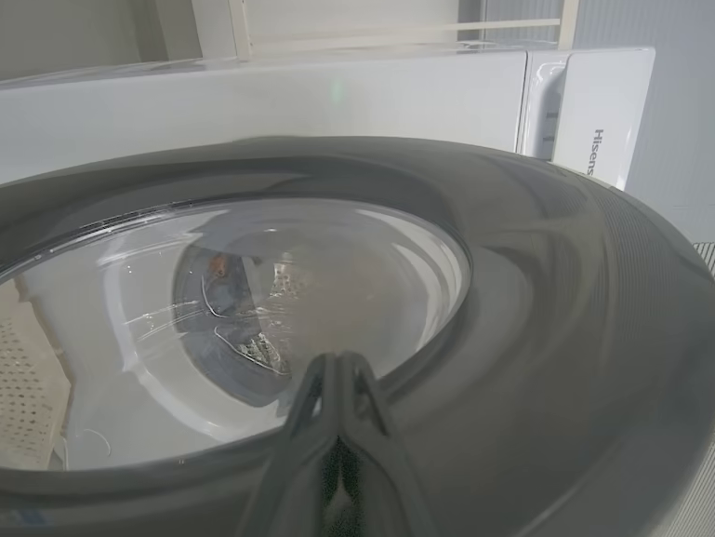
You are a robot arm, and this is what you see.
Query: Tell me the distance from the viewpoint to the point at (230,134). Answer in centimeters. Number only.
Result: 43.9
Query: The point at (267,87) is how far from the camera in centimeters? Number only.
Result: 42.2
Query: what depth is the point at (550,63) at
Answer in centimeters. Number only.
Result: 38.8
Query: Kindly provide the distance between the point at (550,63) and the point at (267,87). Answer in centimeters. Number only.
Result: 24.9
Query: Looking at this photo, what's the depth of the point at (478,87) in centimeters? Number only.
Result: 40.5
